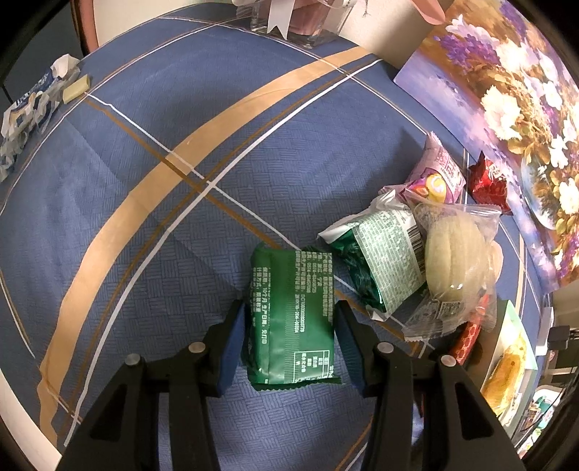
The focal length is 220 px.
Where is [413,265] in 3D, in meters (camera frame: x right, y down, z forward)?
(0.080, 0.011, 0.127)

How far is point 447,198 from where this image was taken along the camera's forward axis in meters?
0.14

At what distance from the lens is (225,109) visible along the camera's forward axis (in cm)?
15.7

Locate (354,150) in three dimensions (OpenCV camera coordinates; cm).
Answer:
(5.7, -8.5, 17.4)

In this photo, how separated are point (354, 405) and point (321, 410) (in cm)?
2.6

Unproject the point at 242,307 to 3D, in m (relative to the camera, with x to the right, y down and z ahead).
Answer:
(-0.023, 0.030, 0.107)

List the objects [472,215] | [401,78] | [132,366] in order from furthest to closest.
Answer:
[401,78]
[472,215]
[132,366]

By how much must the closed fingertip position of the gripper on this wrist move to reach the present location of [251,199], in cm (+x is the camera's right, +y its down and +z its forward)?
(-2.4, -6.7, 1.2)

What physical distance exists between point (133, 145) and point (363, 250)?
18.6cm

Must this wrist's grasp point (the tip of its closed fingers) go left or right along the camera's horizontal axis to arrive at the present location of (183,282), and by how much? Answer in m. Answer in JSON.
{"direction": "left", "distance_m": 0.062}

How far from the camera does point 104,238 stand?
4.45 inches

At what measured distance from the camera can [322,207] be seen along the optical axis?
153mm

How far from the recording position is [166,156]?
13.6cm

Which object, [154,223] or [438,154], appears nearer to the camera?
[154,223]

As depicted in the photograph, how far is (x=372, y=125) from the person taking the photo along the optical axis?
19.0cm

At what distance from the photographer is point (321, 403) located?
0.12m

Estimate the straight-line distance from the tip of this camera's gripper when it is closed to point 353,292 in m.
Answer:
0.04

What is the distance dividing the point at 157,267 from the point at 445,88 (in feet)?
1.29

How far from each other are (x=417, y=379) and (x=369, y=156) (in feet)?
0.58

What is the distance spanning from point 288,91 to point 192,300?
20.0 cm

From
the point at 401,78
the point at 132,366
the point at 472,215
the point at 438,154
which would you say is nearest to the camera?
the point at 132,366

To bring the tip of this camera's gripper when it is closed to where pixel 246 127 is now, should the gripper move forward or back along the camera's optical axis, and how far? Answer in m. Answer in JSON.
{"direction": "forward", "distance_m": 0.026}

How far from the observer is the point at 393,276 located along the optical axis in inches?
4.83

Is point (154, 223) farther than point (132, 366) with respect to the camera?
Yes

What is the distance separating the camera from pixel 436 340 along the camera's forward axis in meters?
0.15

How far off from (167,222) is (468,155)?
0.40 metres

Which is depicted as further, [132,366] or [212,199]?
[212,199]
